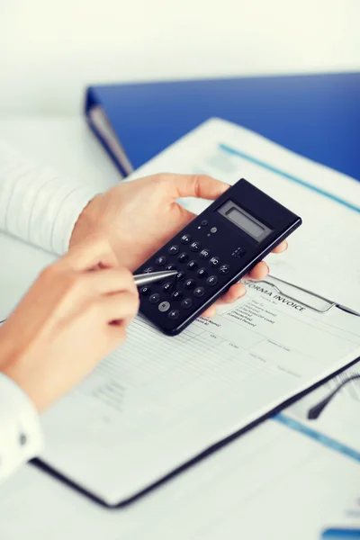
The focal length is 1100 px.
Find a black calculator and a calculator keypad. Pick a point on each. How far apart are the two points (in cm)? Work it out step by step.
Black calculator: at (213, 254), depth ≈ 84.6 cm
Calculator keypad: at (186, 278), depth ≈ 83.9 cm
Gap across the image ≈ 2.8 cm
Depth gap = 84.6 - 83.9 = 0.7 cm
Straight-line distance = √(gap across the image² + depth gap²) = √(2.8² + 0.7²) = 2.9 cm
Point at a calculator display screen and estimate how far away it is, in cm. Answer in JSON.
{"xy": [244, 220], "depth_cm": 85.7}
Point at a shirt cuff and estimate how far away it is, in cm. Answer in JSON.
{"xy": [69, 217], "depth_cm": 93.2}
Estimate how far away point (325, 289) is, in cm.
86.6
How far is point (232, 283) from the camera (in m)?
0.83
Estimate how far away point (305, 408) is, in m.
0.76
